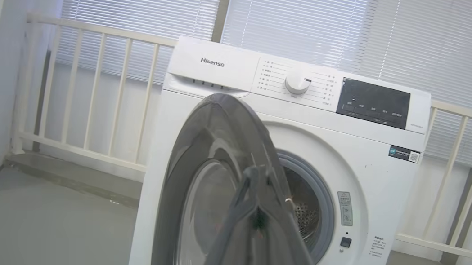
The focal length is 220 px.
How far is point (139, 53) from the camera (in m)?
1.134
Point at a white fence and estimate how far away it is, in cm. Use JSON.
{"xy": [456, 250], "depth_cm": 116.7}
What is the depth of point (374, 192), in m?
0.462
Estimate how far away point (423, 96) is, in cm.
46.4
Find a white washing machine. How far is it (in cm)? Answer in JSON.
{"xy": [344, 120], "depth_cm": 46.1}
